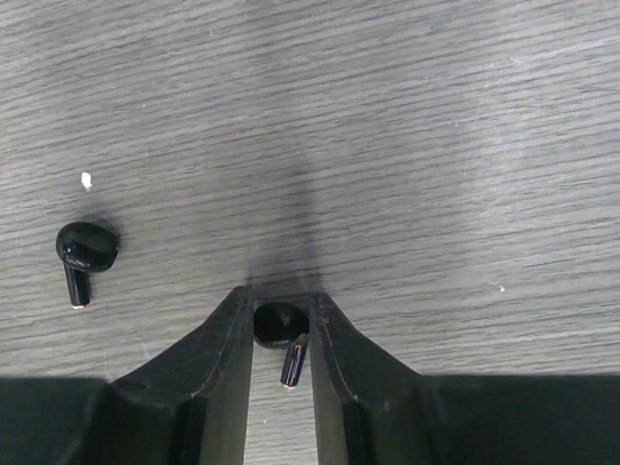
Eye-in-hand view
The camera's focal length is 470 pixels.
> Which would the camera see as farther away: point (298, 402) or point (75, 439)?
point (298, 402)
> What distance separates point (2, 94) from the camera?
about 13.6 centimetres
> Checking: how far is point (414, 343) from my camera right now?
about 15.1 centimetres
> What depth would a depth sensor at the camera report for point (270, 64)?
about 13.0 centimetres
